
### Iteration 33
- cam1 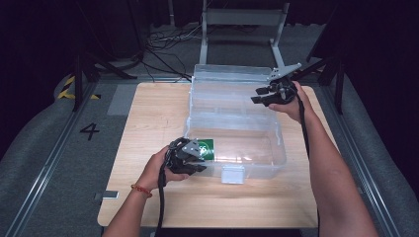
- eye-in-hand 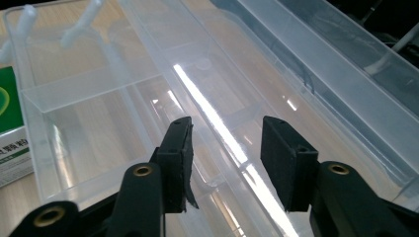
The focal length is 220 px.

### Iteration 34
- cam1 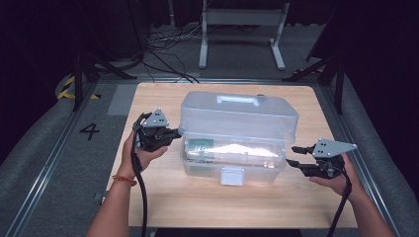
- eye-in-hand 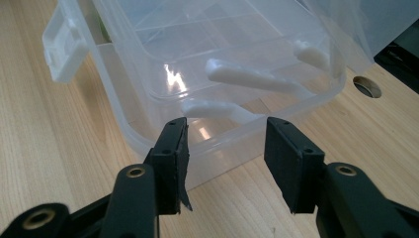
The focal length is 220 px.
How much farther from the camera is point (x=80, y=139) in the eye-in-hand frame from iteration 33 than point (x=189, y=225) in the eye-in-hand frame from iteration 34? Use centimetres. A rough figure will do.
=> 8
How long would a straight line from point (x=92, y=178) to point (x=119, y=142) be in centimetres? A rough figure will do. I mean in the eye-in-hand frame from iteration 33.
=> 5
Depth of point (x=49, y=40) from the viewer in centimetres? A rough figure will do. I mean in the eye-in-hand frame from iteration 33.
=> 35
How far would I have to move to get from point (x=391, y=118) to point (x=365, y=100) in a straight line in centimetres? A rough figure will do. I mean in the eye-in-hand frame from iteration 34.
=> 4
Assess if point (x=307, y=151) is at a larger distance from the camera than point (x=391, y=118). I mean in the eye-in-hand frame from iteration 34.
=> No.
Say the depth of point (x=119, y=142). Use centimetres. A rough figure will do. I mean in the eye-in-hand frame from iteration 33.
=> 28
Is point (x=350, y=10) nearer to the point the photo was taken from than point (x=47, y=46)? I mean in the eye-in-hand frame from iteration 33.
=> No.
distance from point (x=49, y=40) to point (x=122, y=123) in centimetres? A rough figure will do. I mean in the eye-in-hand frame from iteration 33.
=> 21
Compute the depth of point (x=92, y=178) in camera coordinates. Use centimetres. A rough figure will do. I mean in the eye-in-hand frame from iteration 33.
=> 25
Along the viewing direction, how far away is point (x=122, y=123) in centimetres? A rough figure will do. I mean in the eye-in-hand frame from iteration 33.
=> 29
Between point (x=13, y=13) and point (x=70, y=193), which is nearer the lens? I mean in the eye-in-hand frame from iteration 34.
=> point (x=70, y=193)
